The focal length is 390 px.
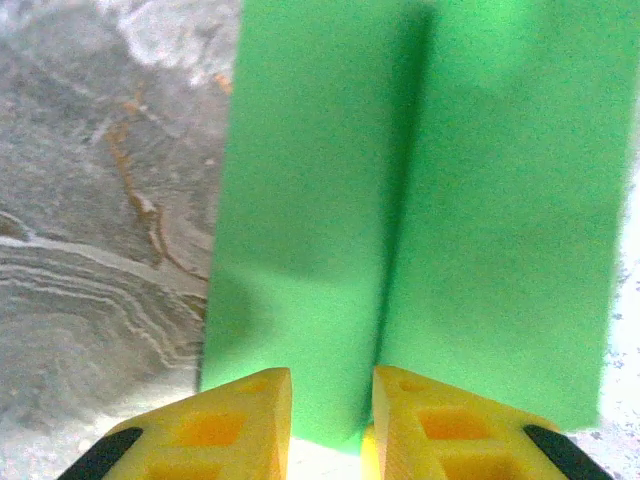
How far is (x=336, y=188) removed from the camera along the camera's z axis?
0.088 meters

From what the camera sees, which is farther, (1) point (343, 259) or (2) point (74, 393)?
(1) point (343, 259)

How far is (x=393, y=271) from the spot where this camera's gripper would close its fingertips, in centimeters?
3.5

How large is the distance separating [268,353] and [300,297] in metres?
0.019

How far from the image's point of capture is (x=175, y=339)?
0.279ft

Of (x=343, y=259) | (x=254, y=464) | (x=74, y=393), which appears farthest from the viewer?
(x=343, y=259)

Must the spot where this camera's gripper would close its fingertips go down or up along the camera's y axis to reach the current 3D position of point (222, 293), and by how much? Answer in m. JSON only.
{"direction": "up", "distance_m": 0.023}

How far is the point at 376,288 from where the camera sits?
0.109 meters

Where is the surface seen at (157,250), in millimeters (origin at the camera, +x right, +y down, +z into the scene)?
(-31, 2, 72)

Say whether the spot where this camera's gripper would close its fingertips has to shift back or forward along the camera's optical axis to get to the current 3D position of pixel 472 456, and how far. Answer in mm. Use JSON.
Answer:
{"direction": "back", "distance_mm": 36}

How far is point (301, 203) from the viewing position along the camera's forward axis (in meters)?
0.085

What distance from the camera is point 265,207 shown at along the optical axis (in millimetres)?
81

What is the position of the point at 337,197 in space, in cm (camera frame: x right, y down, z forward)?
(0.3, -1.0, 8.9)

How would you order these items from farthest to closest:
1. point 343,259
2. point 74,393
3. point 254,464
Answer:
point 343,259
point 74,393
point 254,464

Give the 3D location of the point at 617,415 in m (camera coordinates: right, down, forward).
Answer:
(0.425, 0.254, 0.564)

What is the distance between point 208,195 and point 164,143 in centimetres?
1.3

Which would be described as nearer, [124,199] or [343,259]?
[124,199]

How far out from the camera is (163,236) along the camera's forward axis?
0.071 metres

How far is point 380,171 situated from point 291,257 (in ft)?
0.095

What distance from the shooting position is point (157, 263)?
73 mm

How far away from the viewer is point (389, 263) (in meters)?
0.107

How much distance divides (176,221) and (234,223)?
0.012 meters

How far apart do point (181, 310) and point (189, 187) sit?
0.091ft

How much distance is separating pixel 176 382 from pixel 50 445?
26 millimetres

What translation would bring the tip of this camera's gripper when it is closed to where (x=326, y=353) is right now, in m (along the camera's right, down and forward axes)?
(-0.001, -0.002, 0.022)

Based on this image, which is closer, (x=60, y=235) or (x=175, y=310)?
(x=60, y=235)

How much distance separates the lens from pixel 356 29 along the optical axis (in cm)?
7.3
